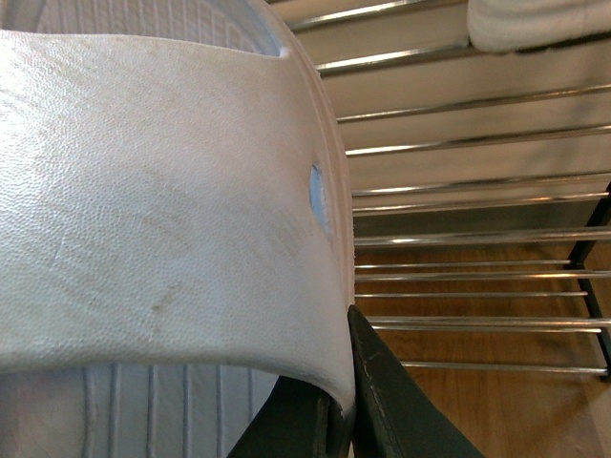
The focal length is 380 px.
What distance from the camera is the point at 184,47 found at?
7.6 cm

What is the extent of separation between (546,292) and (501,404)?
18.6 cm

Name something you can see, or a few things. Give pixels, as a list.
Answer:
- shoe rack (458, 191)

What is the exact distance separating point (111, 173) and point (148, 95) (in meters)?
0.017

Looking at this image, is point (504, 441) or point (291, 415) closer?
point (291, 415)

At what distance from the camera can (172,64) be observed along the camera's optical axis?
0.239 feet

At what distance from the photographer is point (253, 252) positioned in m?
0.063

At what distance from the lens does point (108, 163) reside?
0.061m

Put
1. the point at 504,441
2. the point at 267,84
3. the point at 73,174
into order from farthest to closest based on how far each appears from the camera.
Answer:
1. the point at 504,441
2. the point at 267,84
3. the point at 73,174

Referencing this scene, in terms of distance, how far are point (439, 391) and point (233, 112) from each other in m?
0.583

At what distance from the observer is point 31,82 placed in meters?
0.064

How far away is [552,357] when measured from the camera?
54.9cm

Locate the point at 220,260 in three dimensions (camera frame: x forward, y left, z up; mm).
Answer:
(61, 14, -4)

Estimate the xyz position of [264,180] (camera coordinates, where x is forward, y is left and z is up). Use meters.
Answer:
(0.069, 0.007, 0.010)

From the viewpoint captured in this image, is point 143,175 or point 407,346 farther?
point 407,346

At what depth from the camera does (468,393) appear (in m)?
0.545

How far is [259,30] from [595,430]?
629 millimetres

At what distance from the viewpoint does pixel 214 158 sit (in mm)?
66
